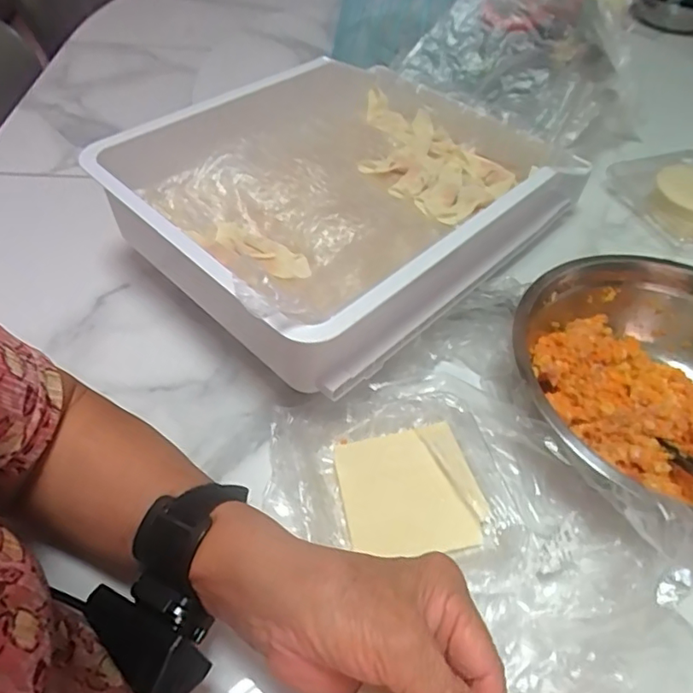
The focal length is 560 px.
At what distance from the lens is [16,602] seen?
22.6 centimetres

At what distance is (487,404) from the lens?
1.344 ft

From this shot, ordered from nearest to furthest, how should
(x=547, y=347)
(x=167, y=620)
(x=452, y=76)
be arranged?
(x=167, y=620)
(x=547, y=347)
(x=452, y=76)

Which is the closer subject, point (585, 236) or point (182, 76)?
point (585, 236)

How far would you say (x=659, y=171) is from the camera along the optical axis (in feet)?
1.869

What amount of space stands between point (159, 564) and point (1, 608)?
0.074 m

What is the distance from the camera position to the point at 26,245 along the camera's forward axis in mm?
632

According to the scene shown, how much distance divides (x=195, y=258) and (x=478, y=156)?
35.1 centimetres

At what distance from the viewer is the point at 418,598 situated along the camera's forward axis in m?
0.235

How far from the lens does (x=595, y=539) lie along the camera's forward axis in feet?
1.227

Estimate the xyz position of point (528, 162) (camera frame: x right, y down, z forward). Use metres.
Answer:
(0.182, -0.184, 0.554)

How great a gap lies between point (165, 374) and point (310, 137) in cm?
27.3

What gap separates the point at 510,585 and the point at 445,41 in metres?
0.569

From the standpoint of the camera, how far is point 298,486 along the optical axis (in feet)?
1.221

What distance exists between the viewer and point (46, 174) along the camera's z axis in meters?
0.613

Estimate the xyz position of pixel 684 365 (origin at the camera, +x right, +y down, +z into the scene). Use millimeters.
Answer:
(276, 16, 454)

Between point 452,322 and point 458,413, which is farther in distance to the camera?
point 452,322

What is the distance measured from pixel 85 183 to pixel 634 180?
23.08 inches

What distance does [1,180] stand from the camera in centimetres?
61.2

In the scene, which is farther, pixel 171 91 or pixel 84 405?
pixel 171 91

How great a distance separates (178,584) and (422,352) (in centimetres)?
25.6

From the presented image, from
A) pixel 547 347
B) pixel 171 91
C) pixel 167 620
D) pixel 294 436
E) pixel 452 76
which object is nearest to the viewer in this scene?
pixel 167 620

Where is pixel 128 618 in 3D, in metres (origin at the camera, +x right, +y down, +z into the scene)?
(-0.108, 0.135, 0.276)
